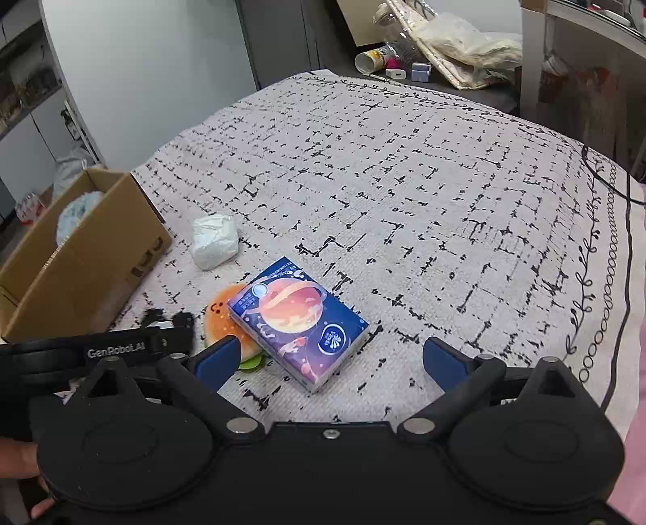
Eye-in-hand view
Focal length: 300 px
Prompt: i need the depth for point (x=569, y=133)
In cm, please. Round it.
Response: about 53 cm

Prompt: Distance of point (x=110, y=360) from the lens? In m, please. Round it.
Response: about 0.07 m

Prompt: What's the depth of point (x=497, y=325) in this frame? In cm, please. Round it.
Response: about 18 cm

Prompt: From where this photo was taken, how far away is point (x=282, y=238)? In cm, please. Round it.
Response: about 26 cm

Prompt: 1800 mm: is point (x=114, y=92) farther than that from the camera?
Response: no

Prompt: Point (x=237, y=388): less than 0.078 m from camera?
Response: no

